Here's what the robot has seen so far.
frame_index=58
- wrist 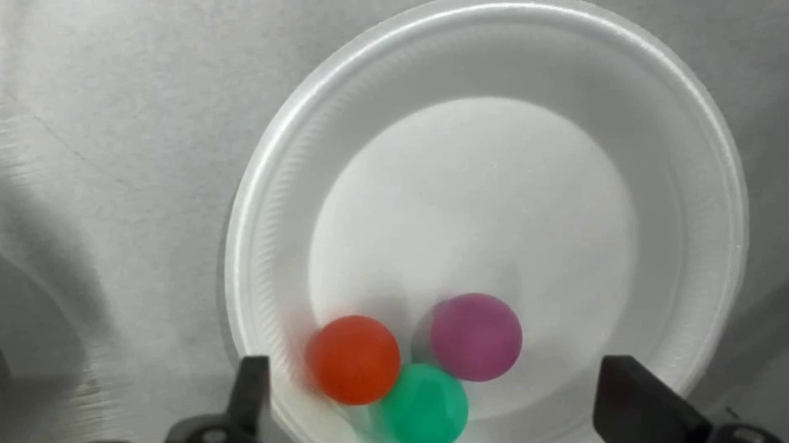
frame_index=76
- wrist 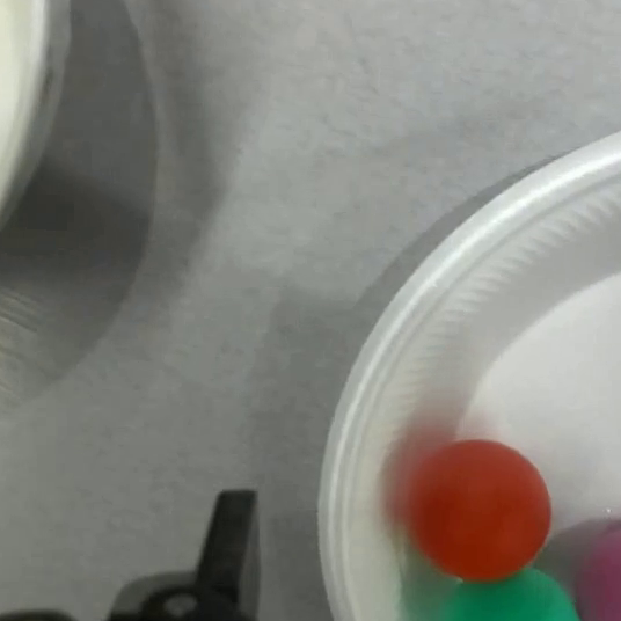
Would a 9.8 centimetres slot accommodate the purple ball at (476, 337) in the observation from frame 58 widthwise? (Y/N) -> Y
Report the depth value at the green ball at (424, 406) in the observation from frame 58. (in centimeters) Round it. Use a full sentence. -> Measured from the camera, the green ball at (424, 406) in the observation from frame 58 is 26 centimetres away.
